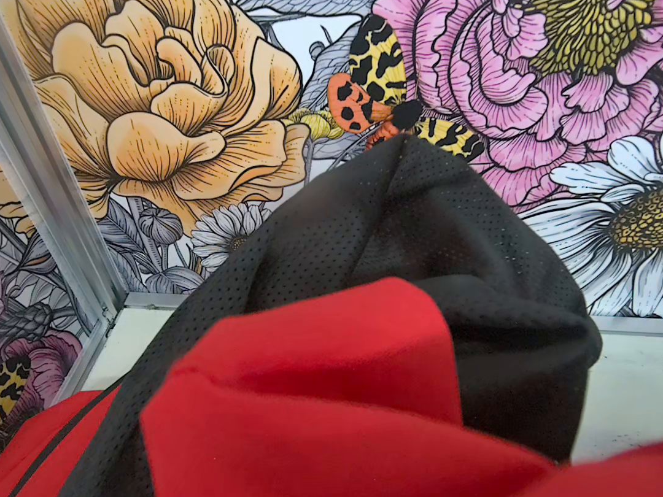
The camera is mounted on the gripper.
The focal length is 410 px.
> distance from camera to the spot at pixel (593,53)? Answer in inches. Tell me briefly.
14.0 inches or so.
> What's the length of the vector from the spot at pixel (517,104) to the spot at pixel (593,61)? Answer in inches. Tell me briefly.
roughly 2.5 inches
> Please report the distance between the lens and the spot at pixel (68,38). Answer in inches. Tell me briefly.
Looks like 14.5 inches.
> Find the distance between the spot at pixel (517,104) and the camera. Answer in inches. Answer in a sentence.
I'd estimate 15.1 inches.
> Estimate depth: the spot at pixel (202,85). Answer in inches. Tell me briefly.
Looks like 15.4 inches.
